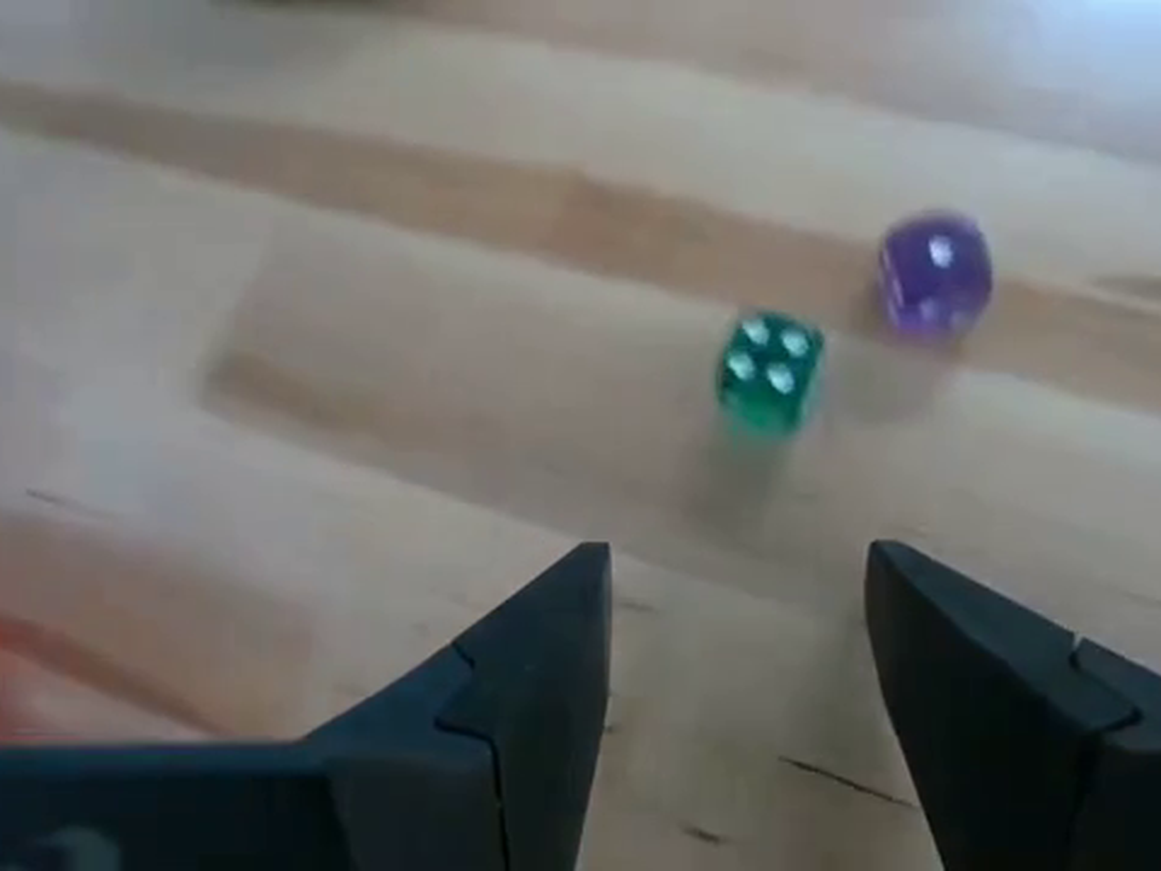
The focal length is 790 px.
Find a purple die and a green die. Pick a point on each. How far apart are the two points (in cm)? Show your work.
Purple die: at (934, 274), depth ≈ 12.2 cm
Green die: at (770, 371), depth ≈ 11.8 cm
Offset in the image plane ≈ 3.0 cm
Depth offset = 12.2 - 11.8 = 0.4 cm
Straight-line distance = sqrt(offset in the image plane^2 + depth offset^2) = sqrt(3.0^2 + 0.4^2) = 3.0 cm
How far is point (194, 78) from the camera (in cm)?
16.6
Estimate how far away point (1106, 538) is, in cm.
11.2
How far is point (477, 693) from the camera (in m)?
0.064
